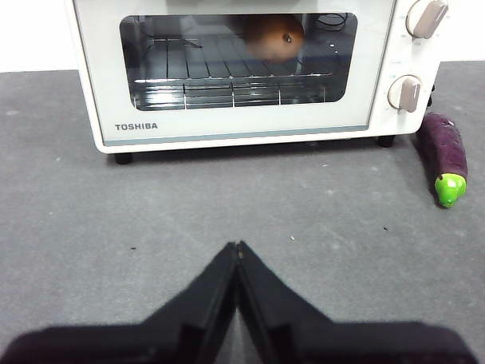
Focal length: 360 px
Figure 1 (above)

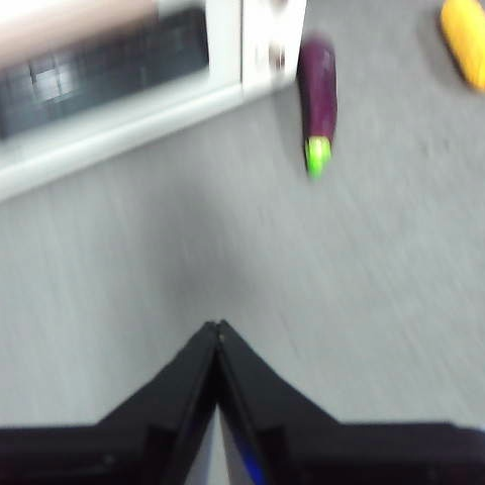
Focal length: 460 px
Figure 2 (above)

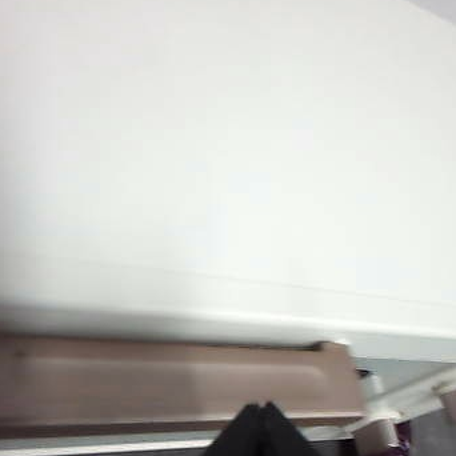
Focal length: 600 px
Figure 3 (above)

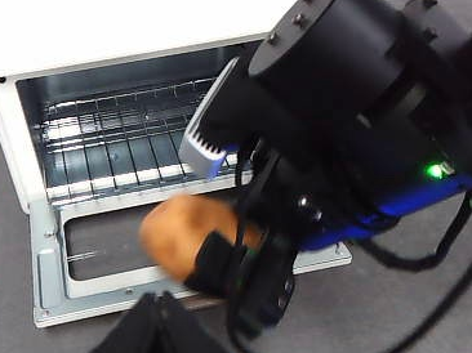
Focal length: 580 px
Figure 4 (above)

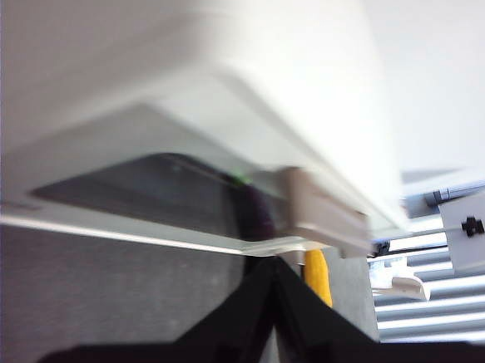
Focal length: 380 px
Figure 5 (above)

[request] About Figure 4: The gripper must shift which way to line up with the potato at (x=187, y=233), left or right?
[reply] right
